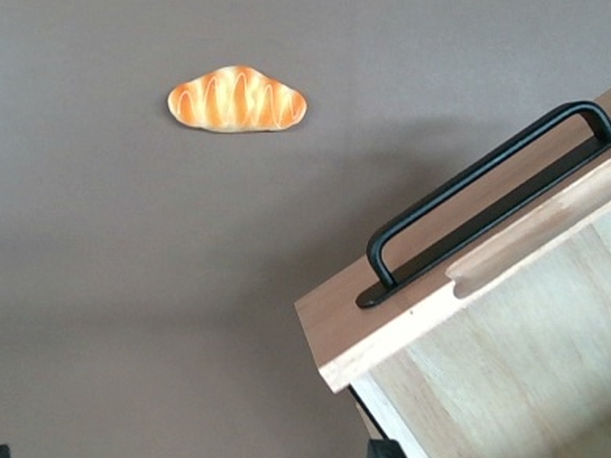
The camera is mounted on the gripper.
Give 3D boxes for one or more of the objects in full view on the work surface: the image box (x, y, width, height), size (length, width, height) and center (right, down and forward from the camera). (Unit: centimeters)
orange bread: [168, 65, 139, 67], [13.4, 6.1, 2.3], [-6.8, -12.9, 59.8] cm

